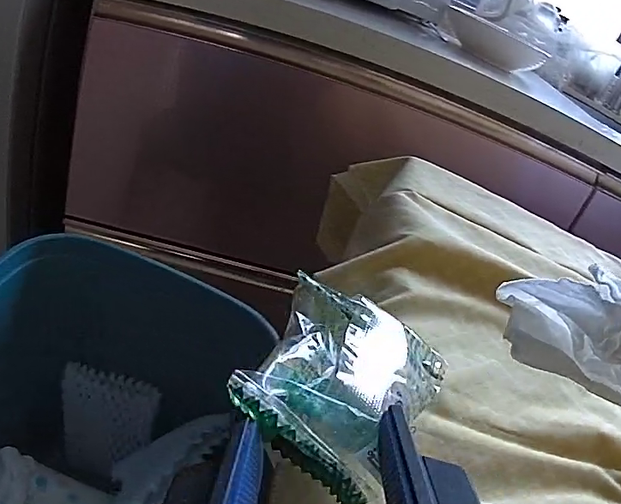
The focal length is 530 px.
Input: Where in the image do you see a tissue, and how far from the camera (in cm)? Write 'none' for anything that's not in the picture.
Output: (570, 327), 18.6 centimetres
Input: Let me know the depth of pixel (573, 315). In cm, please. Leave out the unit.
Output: 18.7
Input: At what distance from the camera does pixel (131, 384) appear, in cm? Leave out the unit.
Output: 35.6
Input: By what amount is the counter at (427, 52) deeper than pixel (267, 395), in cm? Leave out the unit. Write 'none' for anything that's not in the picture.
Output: 46.6
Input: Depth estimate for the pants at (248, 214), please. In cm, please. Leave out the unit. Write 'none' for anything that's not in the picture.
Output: none
